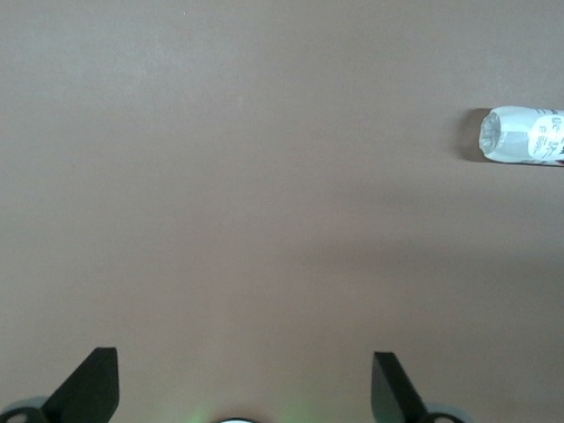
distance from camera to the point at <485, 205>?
655 mm
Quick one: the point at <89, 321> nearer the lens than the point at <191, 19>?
Nope
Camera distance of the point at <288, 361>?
708 mm
